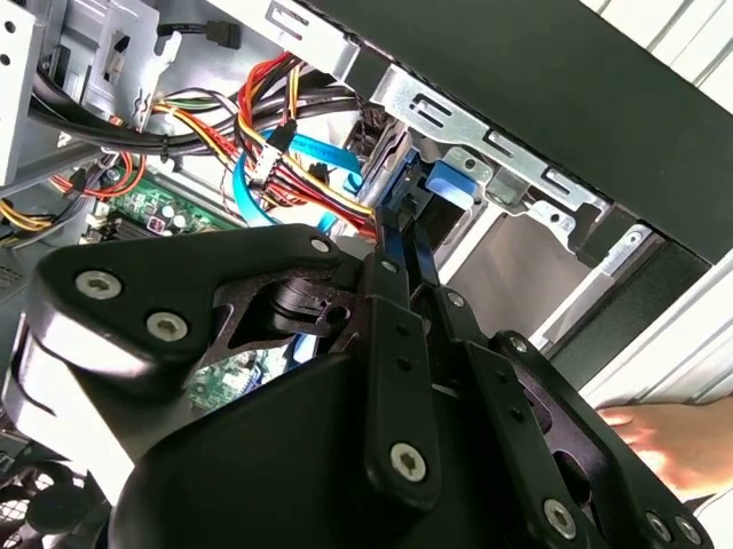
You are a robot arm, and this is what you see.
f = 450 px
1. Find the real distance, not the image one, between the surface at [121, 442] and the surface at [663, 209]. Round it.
15 centimeters
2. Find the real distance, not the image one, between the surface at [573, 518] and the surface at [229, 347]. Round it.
7 centimeters
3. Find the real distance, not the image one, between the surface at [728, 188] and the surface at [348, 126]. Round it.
21 centimeters
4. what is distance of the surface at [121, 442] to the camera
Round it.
6 centimeters
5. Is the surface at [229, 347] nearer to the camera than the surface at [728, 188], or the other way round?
the surface at [229, 347]
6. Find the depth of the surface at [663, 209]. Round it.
14 centimeters
